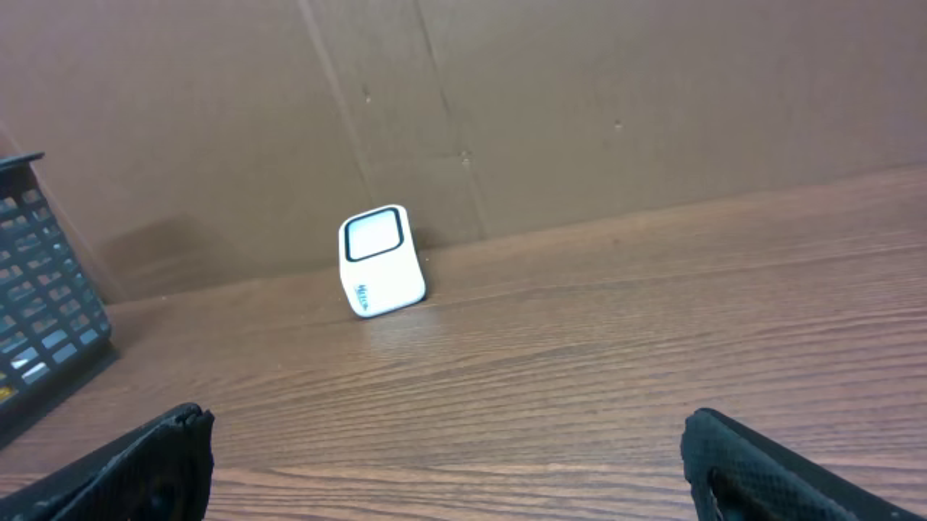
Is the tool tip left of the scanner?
no
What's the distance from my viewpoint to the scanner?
0.531 meters
